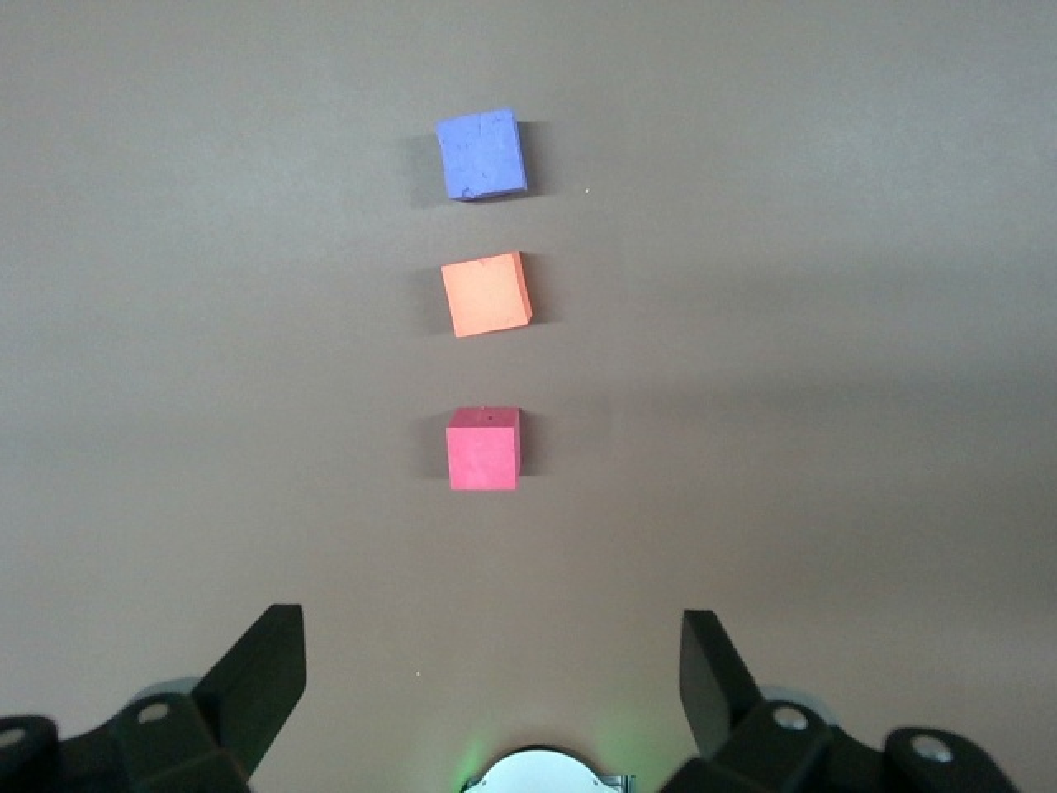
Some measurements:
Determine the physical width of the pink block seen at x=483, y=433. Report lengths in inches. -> I'd put it at 2.5 in.
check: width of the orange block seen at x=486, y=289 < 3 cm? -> No.
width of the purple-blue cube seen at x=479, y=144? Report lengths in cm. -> Roughly 6.1 cm.
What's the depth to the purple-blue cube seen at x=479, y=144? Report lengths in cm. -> Roughly 49.6 cm from the viewpoint.
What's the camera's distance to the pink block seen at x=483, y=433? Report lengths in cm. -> Around 56.1 cm.
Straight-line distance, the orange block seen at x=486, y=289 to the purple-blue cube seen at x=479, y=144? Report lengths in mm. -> The distance is about 112 mm.
